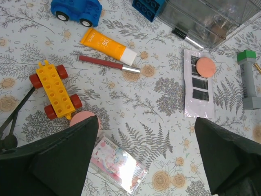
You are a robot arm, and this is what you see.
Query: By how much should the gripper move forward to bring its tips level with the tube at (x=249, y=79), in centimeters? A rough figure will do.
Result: 25 cm ahead.
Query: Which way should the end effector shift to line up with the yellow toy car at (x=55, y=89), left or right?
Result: The answer is left.
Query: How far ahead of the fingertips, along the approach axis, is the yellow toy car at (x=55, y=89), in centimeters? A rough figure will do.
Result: 13 cm.
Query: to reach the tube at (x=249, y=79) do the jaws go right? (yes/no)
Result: yes
